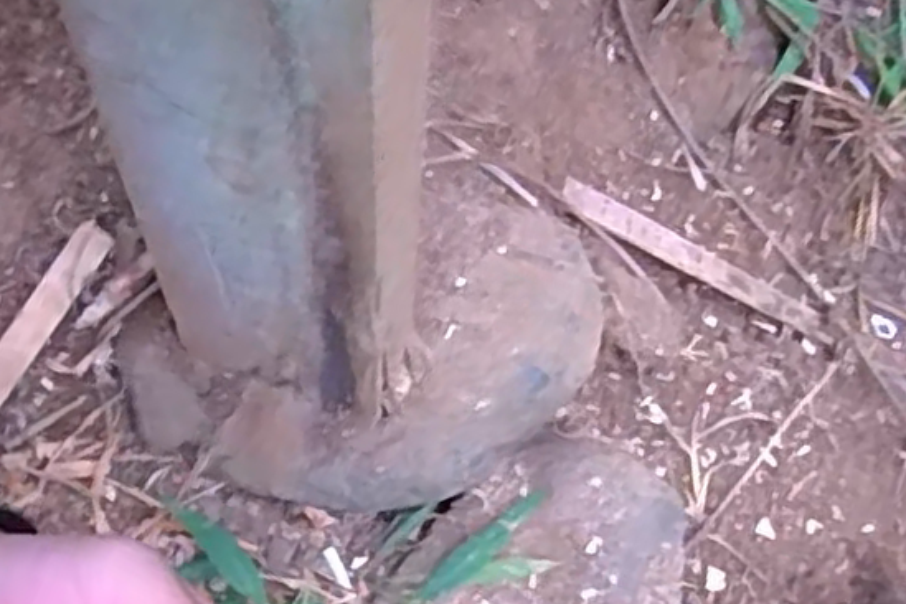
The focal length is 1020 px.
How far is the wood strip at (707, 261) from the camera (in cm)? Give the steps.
Edge pixels: (561, 190), (821, 329)
Actual size ~ 17.4 cm
Apparent size = sqrt((821 - 561)**2 + (329 - 190)**2) = 295 px
Distance from the camera = focal length * actual size / apparent size = 1020 * 17.4 / 295 = 60.2 cm
